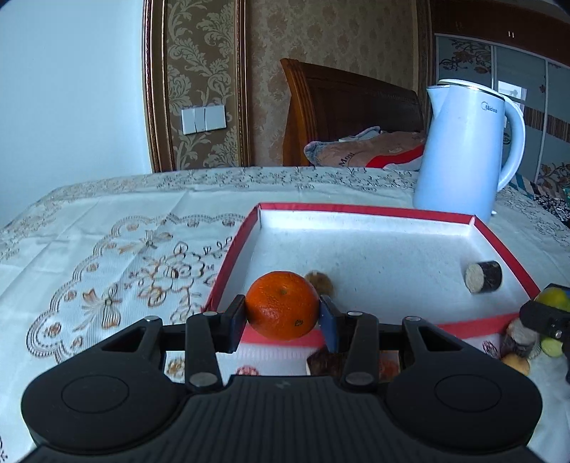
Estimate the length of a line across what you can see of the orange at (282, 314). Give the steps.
Physical size: about 3.9 cm
Edge pixels: (282, 271), (282, 340)
Size in the image = 340 - 271 = 69 px
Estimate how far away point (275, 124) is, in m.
1.172
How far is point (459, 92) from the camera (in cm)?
28.3
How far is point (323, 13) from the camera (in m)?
1.086
